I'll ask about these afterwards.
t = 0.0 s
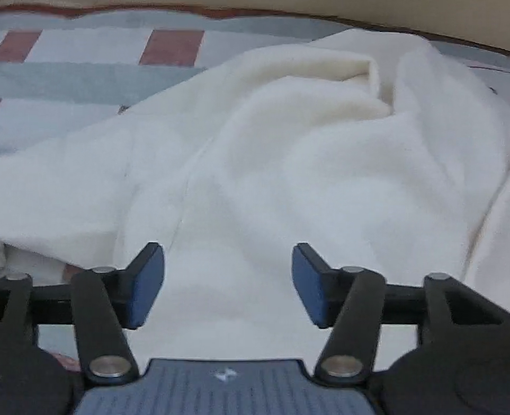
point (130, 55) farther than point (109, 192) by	4.5 inches
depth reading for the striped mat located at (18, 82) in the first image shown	17.2 inches
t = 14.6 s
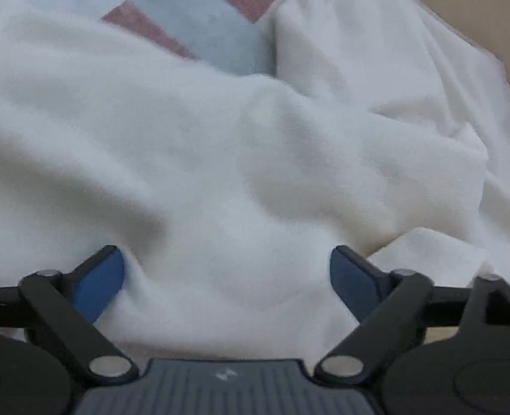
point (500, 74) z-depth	15.6 inches
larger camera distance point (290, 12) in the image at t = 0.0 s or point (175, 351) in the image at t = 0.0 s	Point (290, 12) in the image at t = 0.0 s
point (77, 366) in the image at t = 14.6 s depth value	2.5 inches
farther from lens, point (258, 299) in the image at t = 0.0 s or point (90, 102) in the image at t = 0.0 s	Point (90, 102) in the image at t = 0.0 s
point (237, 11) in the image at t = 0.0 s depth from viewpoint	17.7 inches
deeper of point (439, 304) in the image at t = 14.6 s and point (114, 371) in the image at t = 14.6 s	Point (439, 304) in the image at t = 14.6 s
